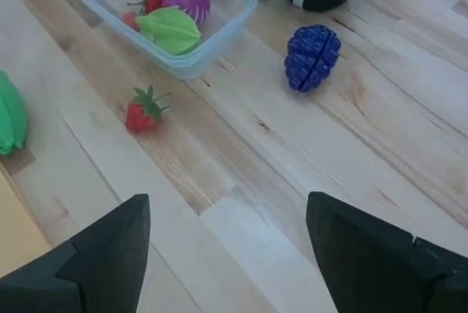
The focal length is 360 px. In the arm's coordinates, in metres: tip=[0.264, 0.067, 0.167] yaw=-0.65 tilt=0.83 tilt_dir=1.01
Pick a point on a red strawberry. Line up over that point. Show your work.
Red strawberry: at (132, 14)
Going straight down, the gripper lands at: (231, 278)
Offset right in the picture ≈ -0.100 m
Offset up in the picture ≈ 0.275 m
Picture right, in the arm's axes = (cos(yaw), sin(yaw)) = (cos(-0.65), sin(-0.65)) = (0.796, -0.605)
Picture up, in the arm's axes = (-sin(yaw), cos(yaw)) = (0.605, 0.796)
Move = offset right × picture right + offset up × picture up = -0.100 × (0.796, -0.605) + 0.275 × (0.605, 0.796) = (0.087, 0.279) m
New position = tip + move = (0.264, 0.067) + (0.087, 0.279) = (0.351, 0.346) m
Length of the move = √(0.087² + 0.279²) = 0.292 m
Lined up before moving (within 0.02 m)? 0.292 ≥ 0.02, so no
